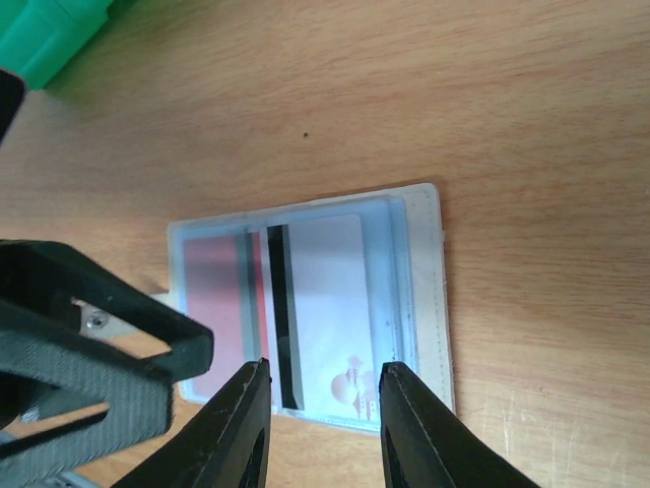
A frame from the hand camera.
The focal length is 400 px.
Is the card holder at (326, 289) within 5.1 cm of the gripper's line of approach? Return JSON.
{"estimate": true}

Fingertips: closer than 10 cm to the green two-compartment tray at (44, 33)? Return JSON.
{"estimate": false}

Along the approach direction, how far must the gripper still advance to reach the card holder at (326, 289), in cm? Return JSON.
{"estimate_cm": 7.9}

